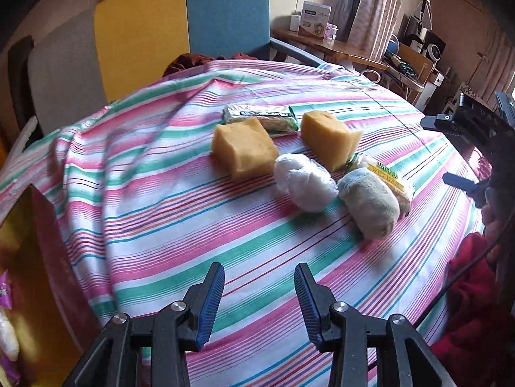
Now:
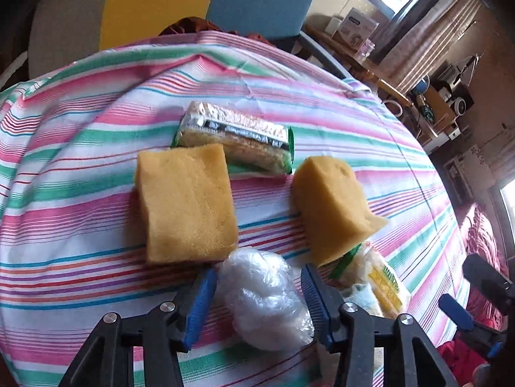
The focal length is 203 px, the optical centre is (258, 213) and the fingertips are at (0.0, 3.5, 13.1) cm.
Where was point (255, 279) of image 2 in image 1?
[294, 163]
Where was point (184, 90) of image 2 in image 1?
[214, 102]
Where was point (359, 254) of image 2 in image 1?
[357, 160]
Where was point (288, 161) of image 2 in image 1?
[294, 122]
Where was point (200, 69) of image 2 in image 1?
[218, 87]
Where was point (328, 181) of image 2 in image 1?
[317, 119]
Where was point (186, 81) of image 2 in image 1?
[213, 96]
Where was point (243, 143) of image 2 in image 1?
[265, 118]
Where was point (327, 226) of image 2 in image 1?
[326, 142]
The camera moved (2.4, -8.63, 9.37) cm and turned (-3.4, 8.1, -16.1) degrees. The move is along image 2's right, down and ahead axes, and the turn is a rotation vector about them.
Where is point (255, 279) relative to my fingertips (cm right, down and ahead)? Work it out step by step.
Match in image 1: (294, 163)
Lens distortion: small
Without the rotation = (294, 163) rotated by (3.4, -8.1, 16.1) degrees = (280, 159)
Disparity in y = 159 - 279 = -120 px
Pixels from centre = 159 - 213 = -54 px
Depth = (focal length * move down - pixels from centre * move ahead) / disparity = (203 * (-8.63) - (-54) * 9.37) / (-120) = (-1751.89 - (-505.98)) / (-120) = -1245.91 / (-120) = 10.4 cm
Right of the camera ≈ -0.2 cm
Down from the camera ≈ 3.5 cm
From the fingertips = (right, down, depth) - fingertips = (-0.2, 3.5, 10.4) - (0.0, 3.5, 13.1) = (-0.2, 0.0, -2.7) cm
Would the fingertips close on that exact spot? maybe
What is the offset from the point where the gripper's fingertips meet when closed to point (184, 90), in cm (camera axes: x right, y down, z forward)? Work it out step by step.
Match in image 1: (214, 102)
Lens distortion: too large to triangulate
Estimated depth ≈ 18.1 cm
Right of the camera ≈ -8.2 cm
Down from the camera ≈ -13.4 cm
From the fingertips = (right, down, depth) - fingertips = (-8.2, -13.4, 18.1) - (0.0, 3.5, 13.1) = (-8.2, -16.9, 5.0) cm
Would the fingertips close on that exact spot? no
